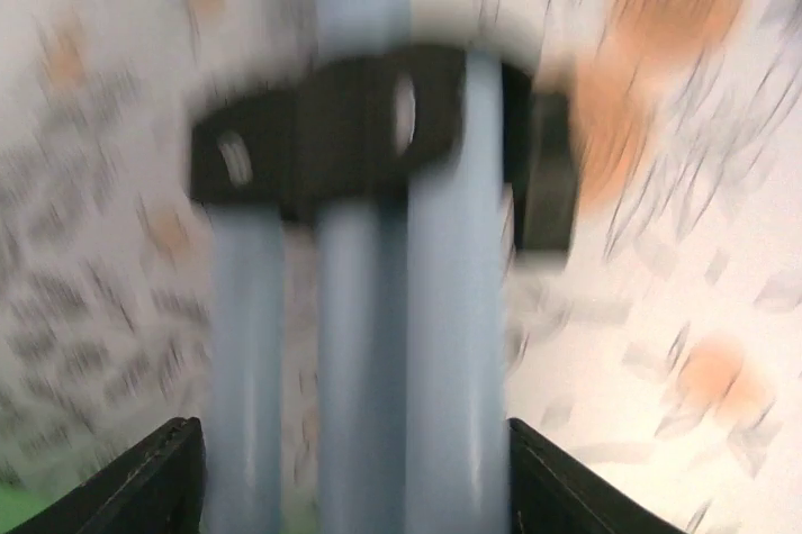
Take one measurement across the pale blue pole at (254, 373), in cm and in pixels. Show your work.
Physical size ≈ 1.3 cm
Opposite edges: (211, 373), (280, 374)
Apparent size = √((280 − 211)² + (374 − 373)²) = 69 px
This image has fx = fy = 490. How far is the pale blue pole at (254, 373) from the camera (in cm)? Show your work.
Depth = focal length × physical size ÷ apparent size = 490 × 1.3 ÷ 69 = 9.2 cm
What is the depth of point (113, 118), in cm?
14.1
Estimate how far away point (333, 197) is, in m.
0.086
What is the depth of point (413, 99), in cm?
8.2
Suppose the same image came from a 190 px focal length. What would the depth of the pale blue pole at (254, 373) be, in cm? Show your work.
Depth = focal length × physical size ÷ apparent size = 190 × 1.3 ÷ 69 = 3.6 cm
